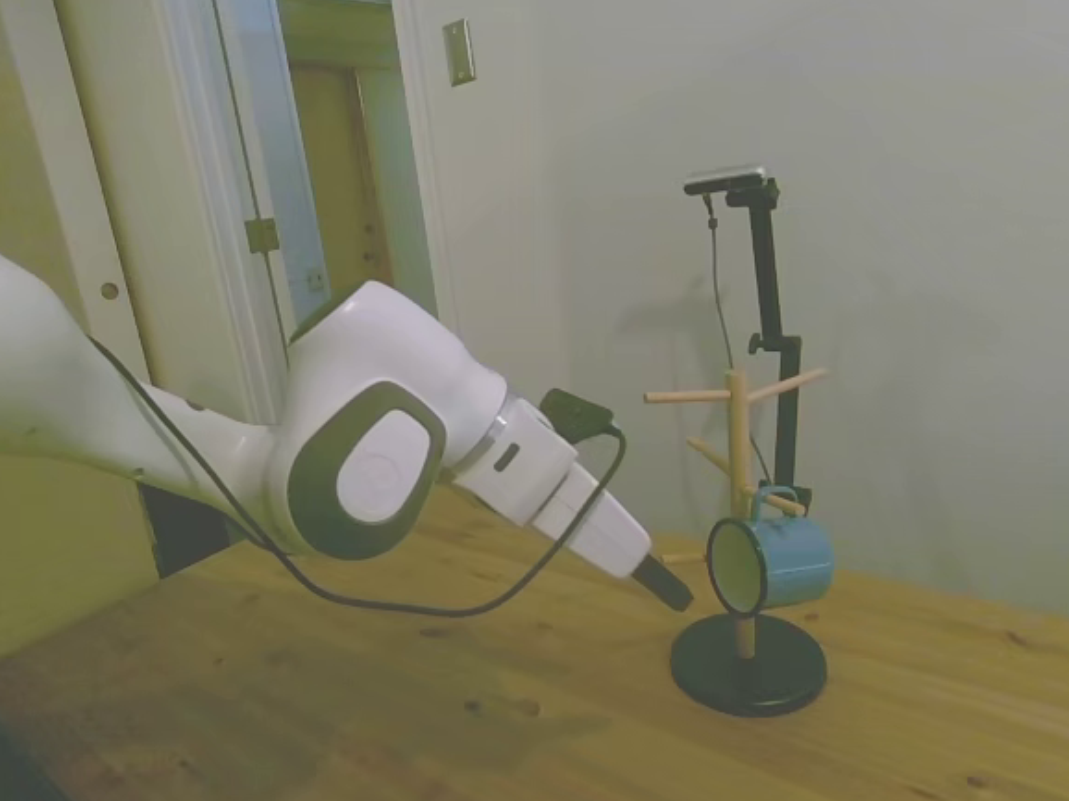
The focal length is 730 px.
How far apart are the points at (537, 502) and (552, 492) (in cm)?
1.5
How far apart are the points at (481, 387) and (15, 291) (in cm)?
26.8
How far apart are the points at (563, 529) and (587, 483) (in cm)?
3.3
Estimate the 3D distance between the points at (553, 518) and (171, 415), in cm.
26.2
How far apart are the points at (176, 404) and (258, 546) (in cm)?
11.8
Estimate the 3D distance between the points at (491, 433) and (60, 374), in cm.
25.3
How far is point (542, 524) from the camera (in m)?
0.463
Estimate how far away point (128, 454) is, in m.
0.464
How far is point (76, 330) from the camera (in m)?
0.406
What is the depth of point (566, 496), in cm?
46.4
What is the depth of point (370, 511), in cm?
42.3
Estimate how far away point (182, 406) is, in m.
0.494
